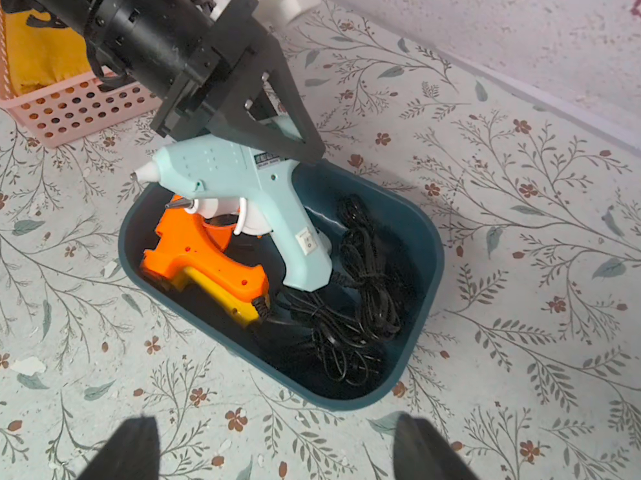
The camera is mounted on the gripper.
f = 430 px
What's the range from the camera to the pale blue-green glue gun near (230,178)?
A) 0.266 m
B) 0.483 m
A
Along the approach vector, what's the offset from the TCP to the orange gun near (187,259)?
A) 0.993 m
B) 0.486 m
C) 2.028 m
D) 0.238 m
D
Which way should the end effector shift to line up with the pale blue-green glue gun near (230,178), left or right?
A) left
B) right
A
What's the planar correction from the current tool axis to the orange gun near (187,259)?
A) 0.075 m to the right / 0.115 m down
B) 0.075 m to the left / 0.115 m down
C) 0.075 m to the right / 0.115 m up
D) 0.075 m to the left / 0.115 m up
B
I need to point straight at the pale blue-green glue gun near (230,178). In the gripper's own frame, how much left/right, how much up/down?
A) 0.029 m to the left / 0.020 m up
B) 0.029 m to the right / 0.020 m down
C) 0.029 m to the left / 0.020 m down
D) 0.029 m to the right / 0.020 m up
C
